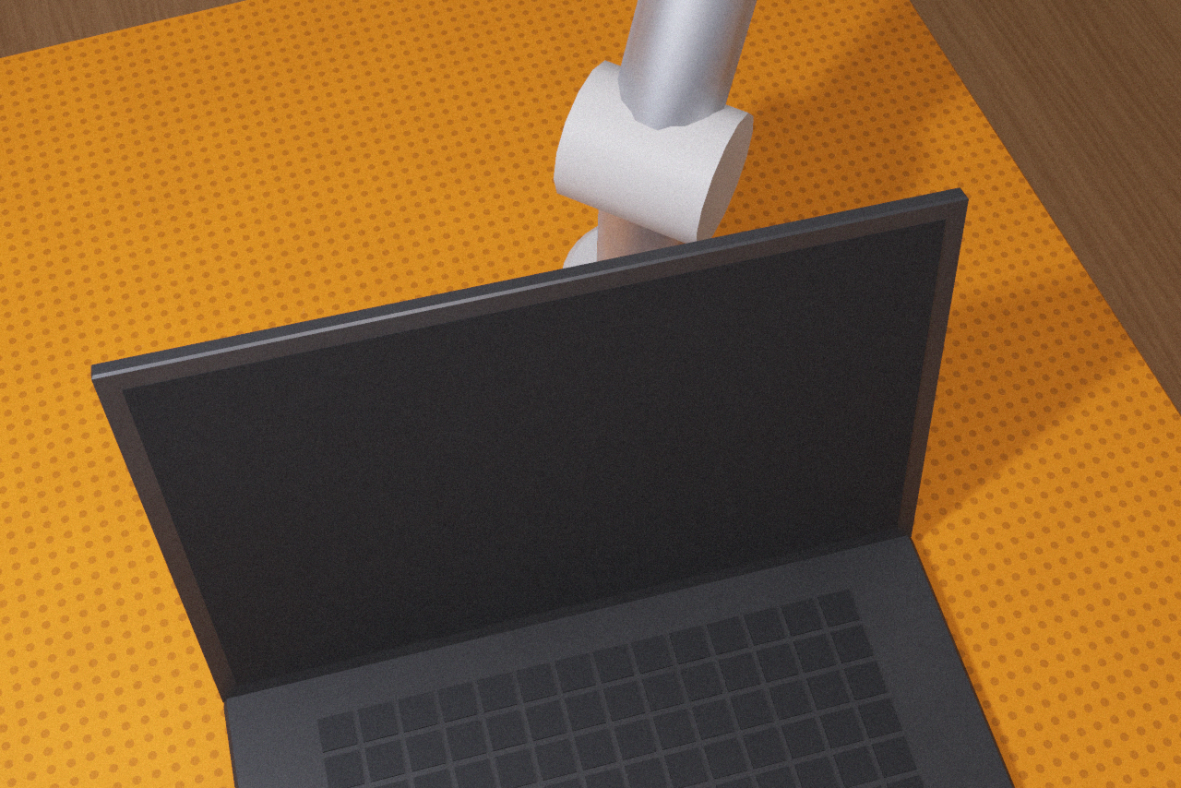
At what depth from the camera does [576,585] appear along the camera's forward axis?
0.688 m

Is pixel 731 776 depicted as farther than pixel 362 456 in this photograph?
Yes

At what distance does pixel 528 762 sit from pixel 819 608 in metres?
0.161

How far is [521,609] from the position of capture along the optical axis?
690 mm

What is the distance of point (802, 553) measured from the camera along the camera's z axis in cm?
71.7

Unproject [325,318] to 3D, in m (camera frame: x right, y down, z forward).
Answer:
(-0.100, -0.028, 0.547)

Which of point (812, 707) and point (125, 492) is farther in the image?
point (125, 492)

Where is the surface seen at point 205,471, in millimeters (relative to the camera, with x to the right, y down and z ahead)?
(-153, 31, 576)

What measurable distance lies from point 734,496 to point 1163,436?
262 millimetres

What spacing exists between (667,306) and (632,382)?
41mm

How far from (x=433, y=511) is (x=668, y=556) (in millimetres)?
126

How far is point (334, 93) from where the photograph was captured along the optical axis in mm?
891

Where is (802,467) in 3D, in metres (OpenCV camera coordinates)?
(0.098, 0.034, 0.671)

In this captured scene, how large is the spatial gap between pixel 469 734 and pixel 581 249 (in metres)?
0.269

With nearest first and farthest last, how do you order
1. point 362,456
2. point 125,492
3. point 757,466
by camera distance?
point 362,456, point 757,466, point 125,492

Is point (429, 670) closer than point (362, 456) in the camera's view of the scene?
No

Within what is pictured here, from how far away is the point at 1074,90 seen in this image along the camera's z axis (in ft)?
6.293

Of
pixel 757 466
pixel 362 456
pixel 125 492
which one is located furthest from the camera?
pixel 125 492

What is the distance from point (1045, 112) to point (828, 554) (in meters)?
1.345

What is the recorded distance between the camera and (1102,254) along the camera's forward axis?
1.781 metres

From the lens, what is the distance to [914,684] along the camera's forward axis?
0.690 metres

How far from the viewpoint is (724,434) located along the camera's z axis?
64.1 cm

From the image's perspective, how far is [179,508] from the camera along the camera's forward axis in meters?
0.587
